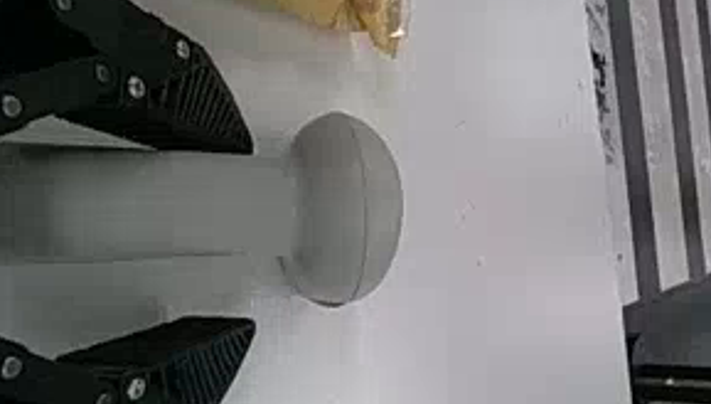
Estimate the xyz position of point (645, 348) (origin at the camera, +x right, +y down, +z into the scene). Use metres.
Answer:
(1.404, 0.709, 2.391)

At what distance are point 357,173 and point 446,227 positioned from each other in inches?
5.67

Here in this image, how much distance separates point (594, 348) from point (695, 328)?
10.547 feet

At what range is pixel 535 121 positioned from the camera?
1.291ft

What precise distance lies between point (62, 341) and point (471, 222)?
0.726 ft

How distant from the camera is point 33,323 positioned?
6.72 inches

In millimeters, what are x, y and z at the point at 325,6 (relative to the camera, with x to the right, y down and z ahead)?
(-11, -79, 223)

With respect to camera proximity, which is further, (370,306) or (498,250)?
(498,250)

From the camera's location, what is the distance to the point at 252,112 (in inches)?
9.17

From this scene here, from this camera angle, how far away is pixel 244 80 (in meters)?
0.233

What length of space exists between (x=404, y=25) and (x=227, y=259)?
13.6cm

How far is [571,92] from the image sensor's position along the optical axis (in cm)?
44.1

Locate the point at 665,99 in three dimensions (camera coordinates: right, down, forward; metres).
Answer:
(1.865, -0.623, 3.038)

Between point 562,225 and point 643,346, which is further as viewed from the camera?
point 643,346

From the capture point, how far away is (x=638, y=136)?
2.638 meters

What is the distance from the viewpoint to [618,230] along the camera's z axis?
2336 millimetres

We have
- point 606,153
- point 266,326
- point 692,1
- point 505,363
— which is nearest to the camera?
point 266,326

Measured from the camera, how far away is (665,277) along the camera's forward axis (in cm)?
270.9

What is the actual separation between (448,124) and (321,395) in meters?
0.173

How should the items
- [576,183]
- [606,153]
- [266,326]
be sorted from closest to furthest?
1. [266,326]
2. [576,183]
3. [606,153]

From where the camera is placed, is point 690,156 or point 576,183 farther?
point 690,156

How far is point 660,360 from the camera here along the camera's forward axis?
2524mm

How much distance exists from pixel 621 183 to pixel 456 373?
244.3 cm
